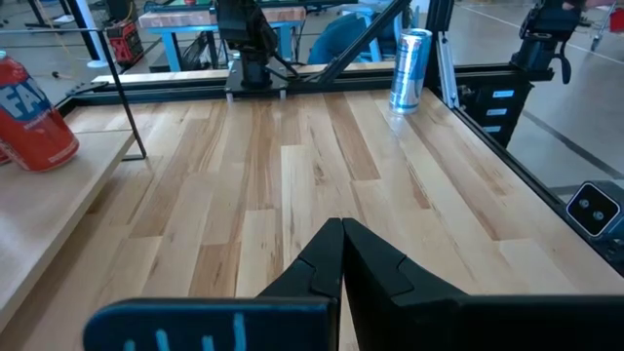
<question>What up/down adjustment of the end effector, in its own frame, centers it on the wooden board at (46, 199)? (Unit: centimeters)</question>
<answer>The gripper's vertical error to the wooden board at (46, 199), expressed in its own frame, is 7.8 centimeters down.</answer>
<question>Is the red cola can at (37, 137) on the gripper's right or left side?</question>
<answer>Left, no doubt.</answer>
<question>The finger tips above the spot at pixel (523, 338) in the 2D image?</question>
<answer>Yes.</answer>
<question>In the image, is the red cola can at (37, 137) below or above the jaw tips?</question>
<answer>In the image, the red cola can at (37, 137) is above the jaw tips.</answer>
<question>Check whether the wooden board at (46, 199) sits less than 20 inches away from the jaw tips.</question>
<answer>Yes.</answer>
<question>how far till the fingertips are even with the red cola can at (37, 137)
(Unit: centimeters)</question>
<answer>Roughly 25.2 centimeters ahead of the tips.</answer>
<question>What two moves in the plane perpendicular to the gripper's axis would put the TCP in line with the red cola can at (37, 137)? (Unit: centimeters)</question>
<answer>Move 32.6 centimeters to the left and 2.3 centimeters down.</answer>
